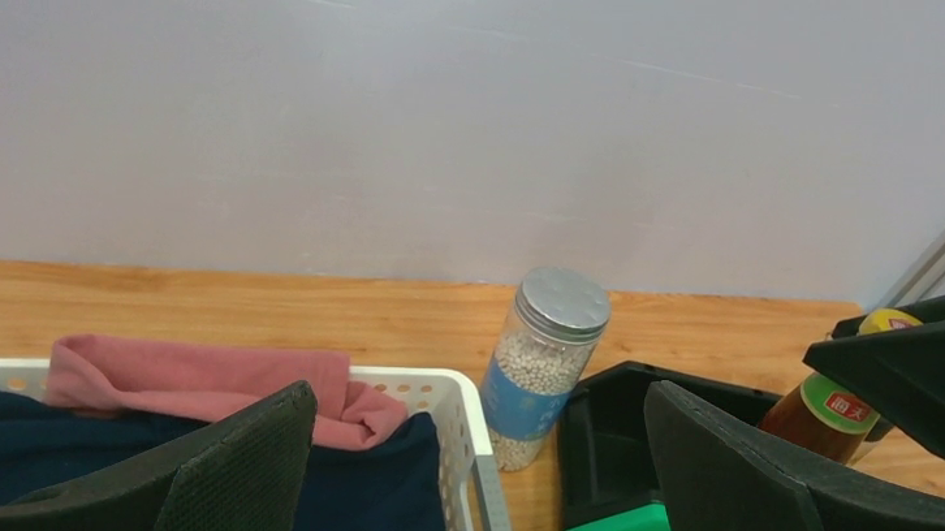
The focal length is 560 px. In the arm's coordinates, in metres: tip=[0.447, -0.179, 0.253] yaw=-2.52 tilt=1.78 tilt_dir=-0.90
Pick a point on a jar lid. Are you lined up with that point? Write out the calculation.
Jar lid: pixel (562, 305)
Spot straight below the gripper: below the picture
Gap right in the picture: about 0.062 m
Gap up in the picture: about 0.162 m
Picture right, in the arm's axes = (cos(yaw), sin(yaw)) = (cos(-2.52), sin(-2.52)) = (-0.813, -0.582)
Picture up, in the arm's axes = (-sin(yaw), cos(yaw)) = (0.582, -0.813)
Move = gap right * picture right + gap up * picture up = 0.062 * (-0.813, -0.582) + 0.162 * (0.582, -0.813) = (0.044, -0.168) m
Goal = tip + move = (0.447, -0.179) + (0.044, -0.168) = (0.491, -0.347) m
Distance to move = sqrt(0.044^2 + (-0.168)^2) = 0.174 m
Lined up (within 0.02 m)? 0.174 >= 0.02, so no
